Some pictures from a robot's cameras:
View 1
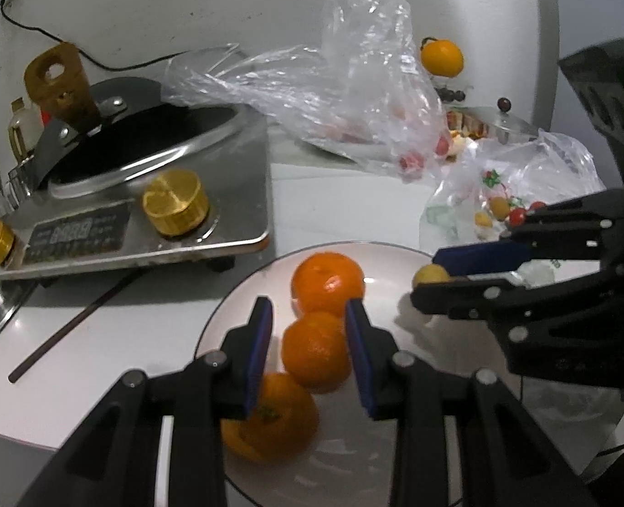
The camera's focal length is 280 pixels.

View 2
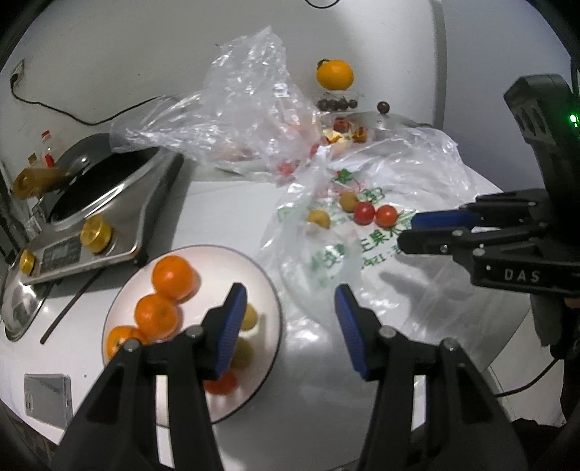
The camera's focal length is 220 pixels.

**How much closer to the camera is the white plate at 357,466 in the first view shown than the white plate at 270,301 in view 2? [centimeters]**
6.3 centimetres

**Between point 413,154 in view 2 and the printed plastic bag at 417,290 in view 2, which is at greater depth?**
point 413,154 in view 2

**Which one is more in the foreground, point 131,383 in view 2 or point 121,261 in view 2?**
point 131,383 in view 2

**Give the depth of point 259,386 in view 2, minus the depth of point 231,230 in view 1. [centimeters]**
-4.2 centimetres

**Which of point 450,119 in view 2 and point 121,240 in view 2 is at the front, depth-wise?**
point 121,240 in view 2

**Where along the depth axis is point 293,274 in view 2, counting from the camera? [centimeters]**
21.8 centimetres

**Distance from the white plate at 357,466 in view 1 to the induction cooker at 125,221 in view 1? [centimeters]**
20.8 centimetres

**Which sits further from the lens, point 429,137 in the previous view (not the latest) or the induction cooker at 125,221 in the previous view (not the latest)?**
point 429,137 in the previous view (not the latest)

